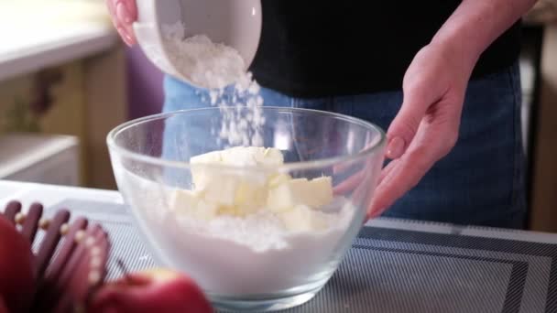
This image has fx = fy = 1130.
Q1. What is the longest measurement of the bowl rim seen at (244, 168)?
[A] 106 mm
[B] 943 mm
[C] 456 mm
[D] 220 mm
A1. [D] 220 mm

